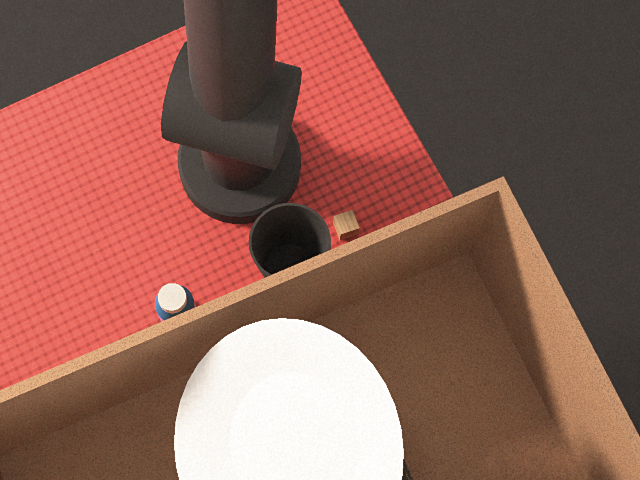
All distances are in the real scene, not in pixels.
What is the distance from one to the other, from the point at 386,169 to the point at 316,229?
5.94 inches

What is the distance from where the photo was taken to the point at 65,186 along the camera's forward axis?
1403 millimetres

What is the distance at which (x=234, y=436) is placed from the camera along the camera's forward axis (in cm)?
116.0

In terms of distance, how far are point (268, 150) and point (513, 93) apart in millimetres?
1311

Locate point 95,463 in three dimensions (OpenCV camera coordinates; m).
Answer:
(-0.246, 0.244, 1.307)

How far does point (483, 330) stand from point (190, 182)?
37.5 centimetres

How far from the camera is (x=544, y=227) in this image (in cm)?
233.0

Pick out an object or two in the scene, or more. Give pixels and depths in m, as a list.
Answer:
- cube (346, 225): 1.371 m

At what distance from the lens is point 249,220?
4.529 ft

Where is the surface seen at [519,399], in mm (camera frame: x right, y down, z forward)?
(223, 178, 1336)

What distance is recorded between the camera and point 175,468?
130.7cm

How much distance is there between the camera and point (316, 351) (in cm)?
111.6

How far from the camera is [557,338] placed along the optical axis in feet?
3.904

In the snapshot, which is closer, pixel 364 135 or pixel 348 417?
pixel 348 417

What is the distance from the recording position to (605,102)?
7.908 feet

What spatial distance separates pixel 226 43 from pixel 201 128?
15.2 centimetres

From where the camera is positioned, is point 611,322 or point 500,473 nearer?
point 500,473

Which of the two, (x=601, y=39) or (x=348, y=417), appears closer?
(x=348, y=417)
